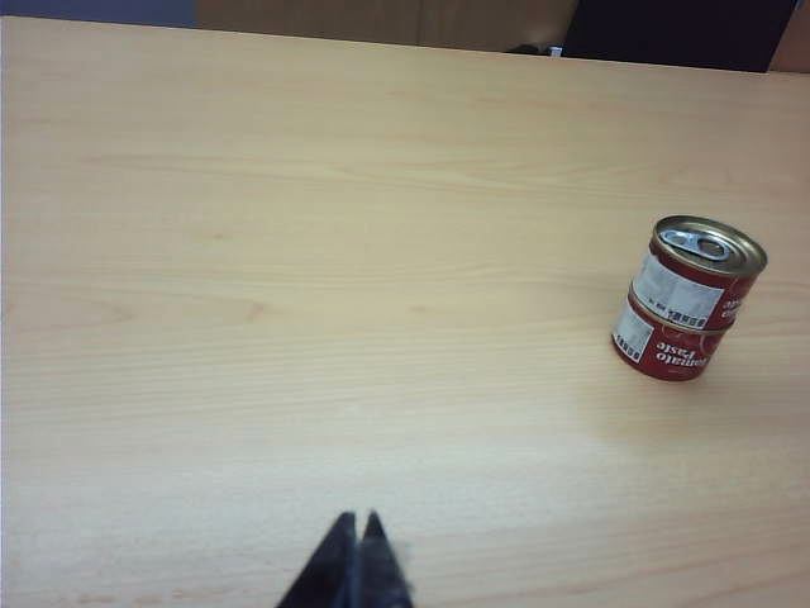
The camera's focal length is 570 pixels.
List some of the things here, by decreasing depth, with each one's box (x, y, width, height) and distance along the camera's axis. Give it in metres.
- red tomato paste can: [613, 289, 112, 92], 0.305 m
- red tomato paste can: [632, 215, 135, 116], 0.281 m

